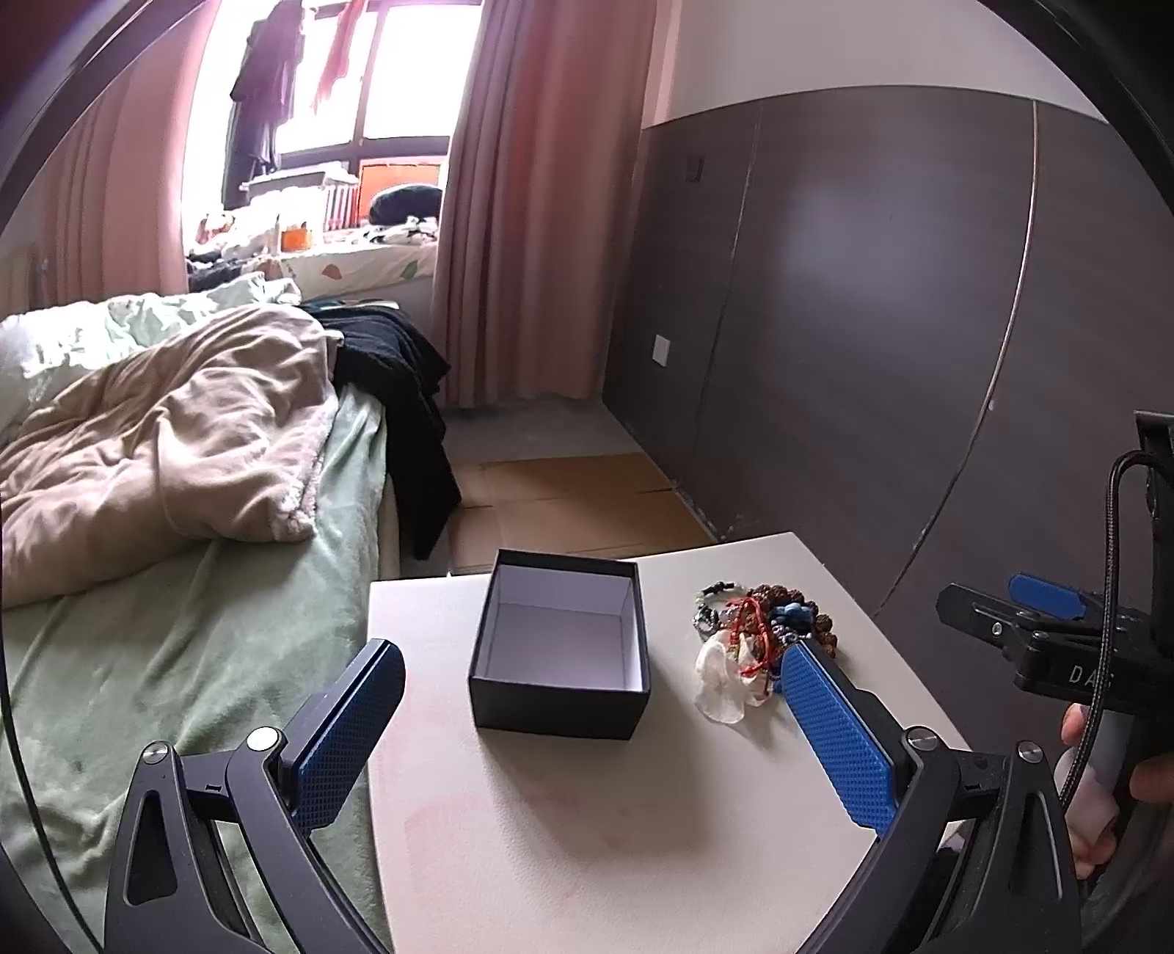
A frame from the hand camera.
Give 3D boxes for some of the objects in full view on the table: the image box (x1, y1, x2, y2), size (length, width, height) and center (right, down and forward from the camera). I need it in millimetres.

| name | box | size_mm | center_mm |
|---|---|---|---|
| black open box | [469, 550, 650, 740] | [125, 113, 58] | [-19, 112, 293] |

